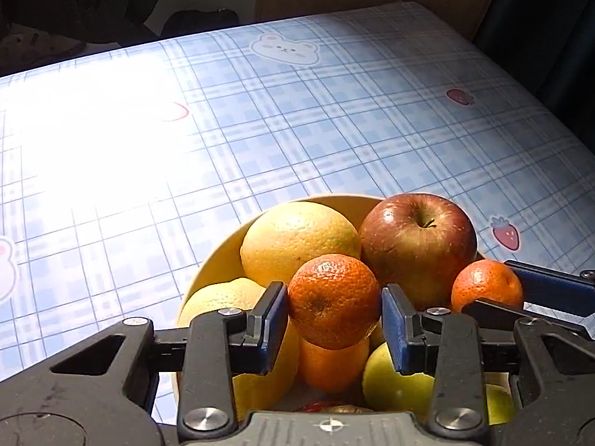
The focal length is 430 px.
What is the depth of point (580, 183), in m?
0.351
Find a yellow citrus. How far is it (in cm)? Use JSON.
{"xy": [297, 240], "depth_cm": 18.2}
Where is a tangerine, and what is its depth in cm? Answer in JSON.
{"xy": [334, 298], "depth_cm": 13.1}
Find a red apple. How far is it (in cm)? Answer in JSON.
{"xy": [418, 240], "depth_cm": 19.5}
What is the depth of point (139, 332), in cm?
8.4
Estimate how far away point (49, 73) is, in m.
0.292
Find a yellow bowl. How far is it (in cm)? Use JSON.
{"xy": [205, 272], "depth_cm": 19.3}
